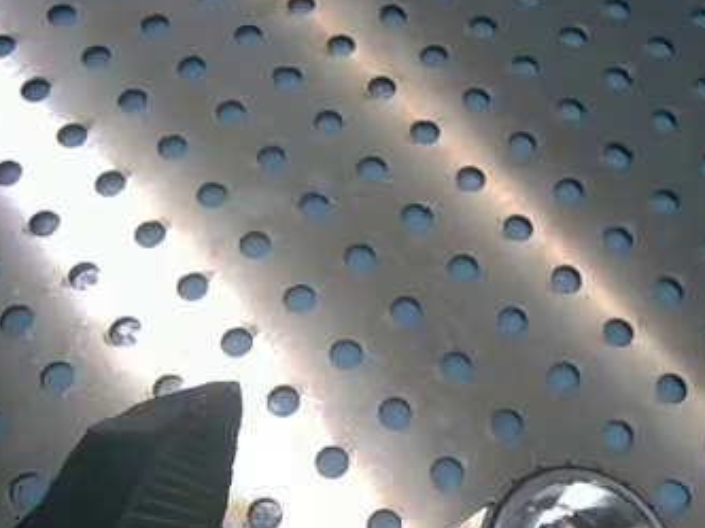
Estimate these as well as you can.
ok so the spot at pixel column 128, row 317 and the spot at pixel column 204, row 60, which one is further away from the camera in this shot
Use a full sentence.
In this photo, of the spot at pixel column 128, row 317 and the spot at pixel column 204, row 60, the more distant one is the spot at pixel column 204, row 60.
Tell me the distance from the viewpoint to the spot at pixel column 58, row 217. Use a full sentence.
From the lens, the spot at pixel column 58, row 217 is about 0.239 m away.
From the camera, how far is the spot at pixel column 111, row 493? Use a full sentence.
The distance from the camera to the spot at pixel column 111, row 493 is 0.074 m.
